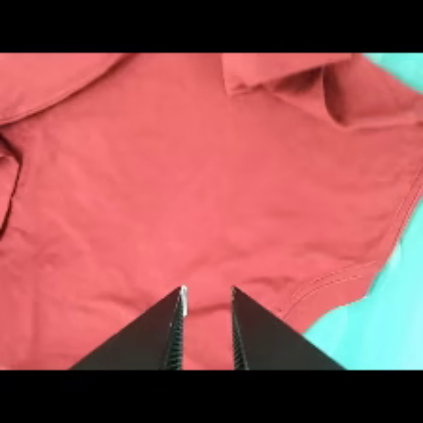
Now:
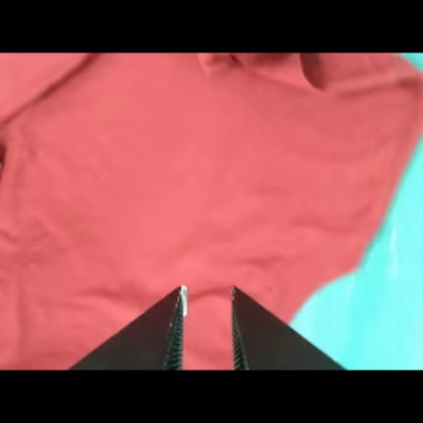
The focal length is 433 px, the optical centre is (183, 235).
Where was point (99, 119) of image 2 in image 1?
[120, 130]
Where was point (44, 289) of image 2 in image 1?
[57, 289]
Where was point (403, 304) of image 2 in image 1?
[404, 333]
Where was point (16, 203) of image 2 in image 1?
[34, 204]
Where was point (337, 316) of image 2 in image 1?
[339, 338]
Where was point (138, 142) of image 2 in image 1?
[158, 156]
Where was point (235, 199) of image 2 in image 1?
[249, 219]
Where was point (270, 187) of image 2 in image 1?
[285, 211]
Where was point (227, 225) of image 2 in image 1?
[240, 244]
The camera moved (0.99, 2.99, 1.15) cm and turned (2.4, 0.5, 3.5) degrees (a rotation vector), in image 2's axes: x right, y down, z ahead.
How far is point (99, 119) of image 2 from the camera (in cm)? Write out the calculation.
Same point in image 1: (120, 130)
Lens distortion: small
Without the rotation = (120, 130) rotated by (-2.4, -0.5, -3.5) degrees = (111, 153)
Disparity in y = 153 - 119 = 34 px
Pixels from centre = 153 - 235 = -82 px
Depth = (focal length · move down - pixels from centre · move ahead) / disparity = (433 · 2.99 - (-82) · 1.15) / 34 = (1294.67 - (-94.3)) / 34 = 1388.97 / 34 = 40.9 cm
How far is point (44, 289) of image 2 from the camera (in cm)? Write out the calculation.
Same point in image 1: (57, 289)
Lens distortion: small
Without the rotation = (57, 289) rotated by (-2.4, -0.5, -3.5) degrees = (56, 315)
Disparity in y = 315 - 289 = 26 px
Pixels from centre = 315 - 235 = 80 px
Depth = (focal length · move down - pixels from centre · move ahead) / disparity = (433 · 2.99 - 80 · 1.15) / 26 = (1294.67 - 92) / 26 = 1202.67 / 26 = 46.3 cm
